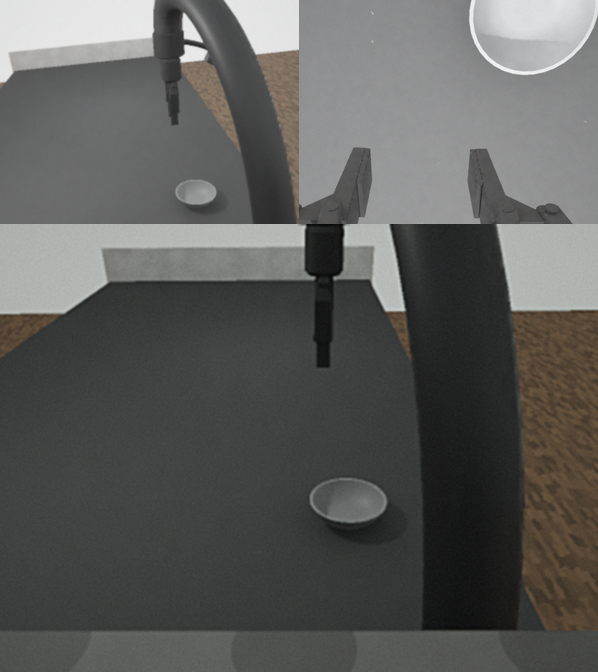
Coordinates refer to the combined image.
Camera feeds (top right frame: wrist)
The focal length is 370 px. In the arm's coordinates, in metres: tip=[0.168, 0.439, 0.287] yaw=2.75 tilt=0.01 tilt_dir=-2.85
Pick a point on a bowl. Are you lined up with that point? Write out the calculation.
Bowl: at (531, 32)
Where the gripper would land: (419, 47)
Error right in the image ≈ 0.097 m
Error up in the image ≈ 0.016 m
Image right, in the arm's axes = (cos(yaw), sin(yaw)) = (cos(2.75), sin(2.75)) = (-0.924, 0.382)
Image up, in the arm's axes = (-sin(yaw), cos(yaw)) = (-0.382, -0.924)
Move = error right × image right + error up × image up = 0.097 × (-0.924, 0.382) + 0.016 × (-0.382, -0.924) = (-0.096, 0.022) m
New position = tip + move = (0.168, 0.439) + (-0.096, 0.022) = (0.072, 0.461) m
Length of the move = √((-0.096)² + 0.022²) = 0.098 m
Lined up (within 0.02 m)? 0.098 ≥ 0.02, so no
